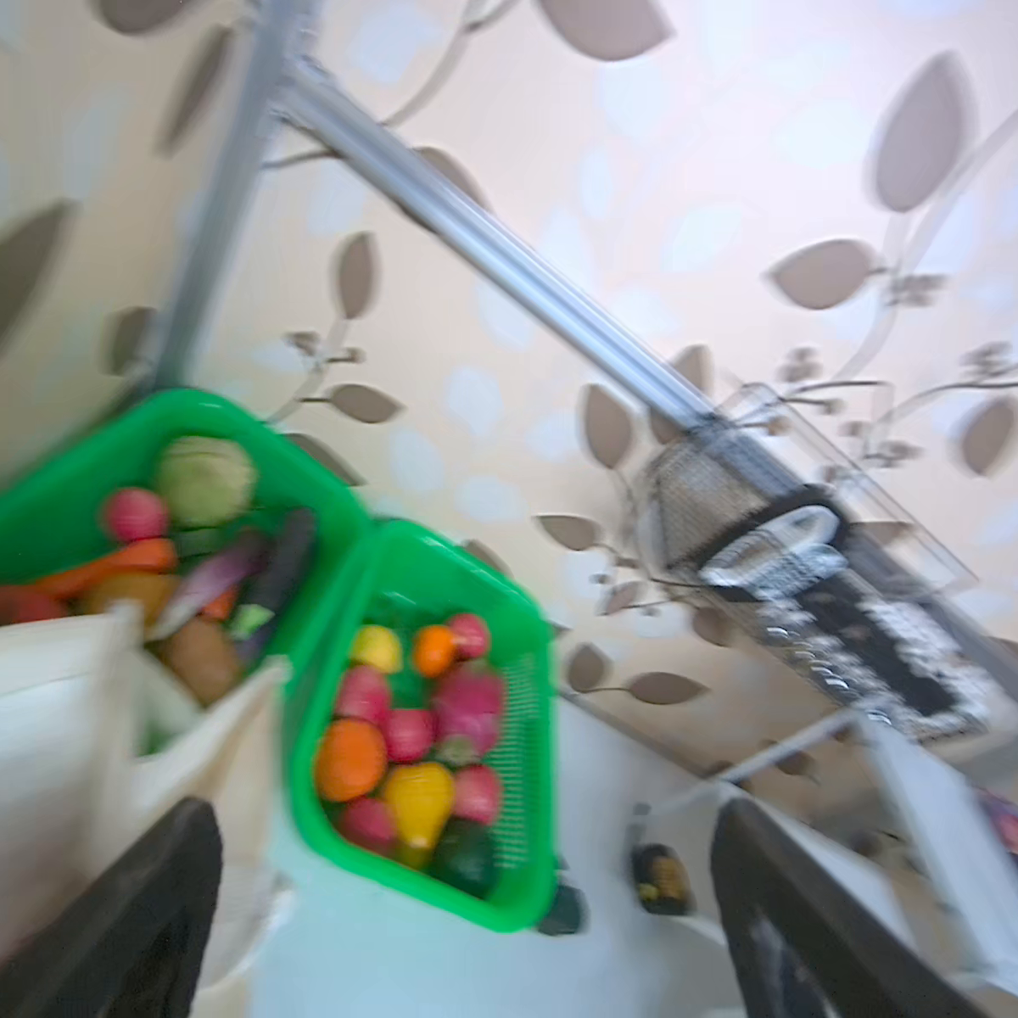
> Of the two objects the green basket at (422, 581) and the dragon fruit at (467, 701), which is shorter lengthwise in real life?
dragon fruit
> Going from the dragon fruit at (467, 701) to the green basket at (422, 581), what are the camera-frame left/right, up/down and forward/back distances? Report lengths in mm. No need to be exact.
58 to the left, then 106 up, then 124 forward
